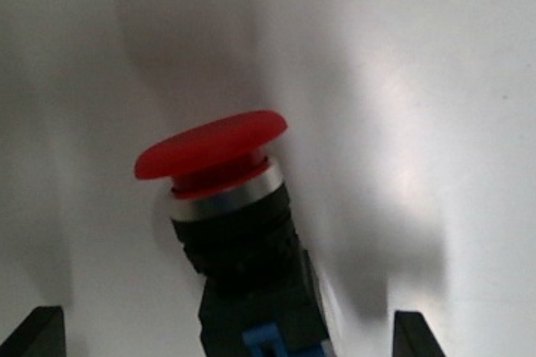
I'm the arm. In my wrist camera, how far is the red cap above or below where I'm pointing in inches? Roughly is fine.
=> Should be 2 inches up.
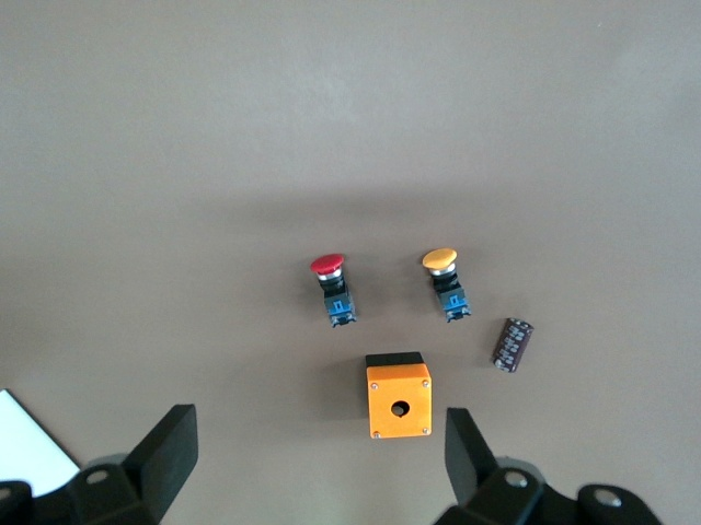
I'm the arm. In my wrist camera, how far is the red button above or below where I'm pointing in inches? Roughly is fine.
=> Should be 1 inch up.
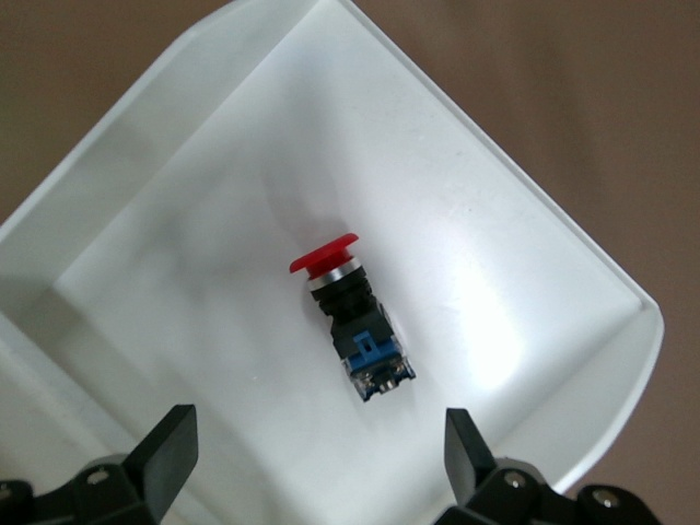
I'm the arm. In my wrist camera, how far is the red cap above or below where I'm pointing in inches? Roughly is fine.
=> Should be 2 inches up.
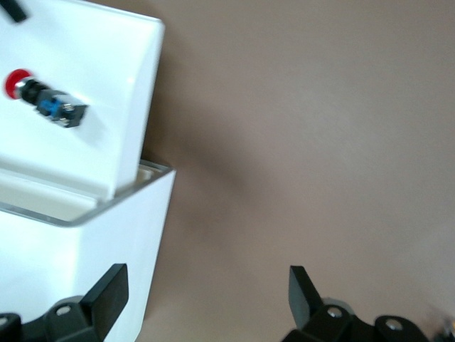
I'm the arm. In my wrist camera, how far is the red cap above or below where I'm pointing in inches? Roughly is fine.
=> Should be 6 inches up.
